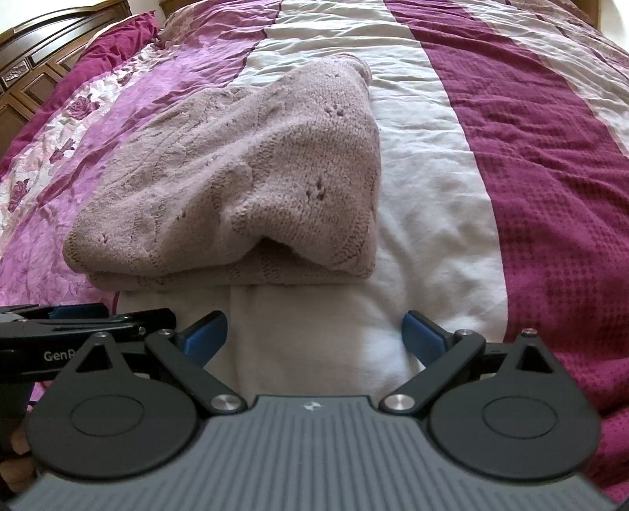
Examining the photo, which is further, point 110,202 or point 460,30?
point 460,30

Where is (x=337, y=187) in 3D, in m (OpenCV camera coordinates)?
(0.010, -0.025, 0.124)

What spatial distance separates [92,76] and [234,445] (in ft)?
3.722

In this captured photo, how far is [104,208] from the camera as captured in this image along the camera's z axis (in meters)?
0.168

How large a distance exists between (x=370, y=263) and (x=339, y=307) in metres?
0.031

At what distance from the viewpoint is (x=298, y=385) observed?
13.3 centimetres

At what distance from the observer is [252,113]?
19.0 centimetres

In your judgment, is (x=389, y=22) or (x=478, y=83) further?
(x=389, y=22)

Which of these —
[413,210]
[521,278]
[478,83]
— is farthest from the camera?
[478,83]

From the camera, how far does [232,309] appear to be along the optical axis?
0.167 m

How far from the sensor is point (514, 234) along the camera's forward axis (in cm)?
14.5

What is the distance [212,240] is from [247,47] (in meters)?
0.540

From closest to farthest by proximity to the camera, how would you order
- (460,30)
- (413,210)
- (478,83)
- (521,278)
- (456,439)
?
(456,439)
(521,278)
(413,210)
(478,83)
(460,30)

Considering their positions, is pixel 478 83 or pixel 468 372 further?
pixel 478 83

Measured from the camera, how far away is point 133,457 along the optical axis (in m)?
0.034

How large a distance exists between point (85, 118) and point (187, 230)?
0.786 metres

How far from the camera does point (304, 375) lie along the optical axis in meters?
0.135

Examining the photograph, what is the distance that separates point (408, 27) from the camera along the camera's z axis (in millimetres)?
354

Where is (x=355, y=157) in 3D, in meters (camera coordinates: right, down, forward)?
(0.019, -0.041, 0.132)

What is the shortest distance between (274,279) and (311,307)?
0.025 meters

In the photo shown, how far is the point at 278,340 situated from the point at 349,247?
0.064 meters

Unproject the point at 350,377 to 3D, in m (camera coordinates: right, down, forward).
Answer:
(0.018, 0.064, 0.130)

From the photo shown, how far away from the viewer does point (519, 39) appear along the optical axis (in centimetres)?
30.9
